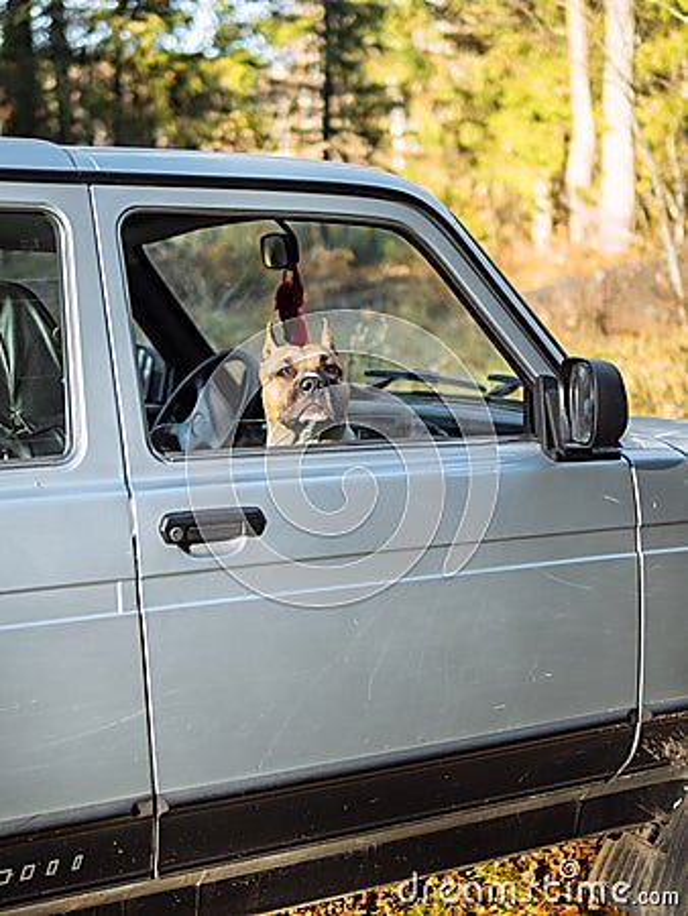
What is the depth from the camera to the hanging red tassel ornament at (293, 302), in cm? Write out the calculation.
Edge pixels: (288, 270), (294, 345)
True span across the view ~ 21.5 cm
Apparent span = sqrt((294 - 288)**2 + (345 - 270)**2) = 75 px
Focal length ~ 1210 px
Distance = focal length * true span / apparent span = 1210 * 21.5 / 75 = 346.9 cm
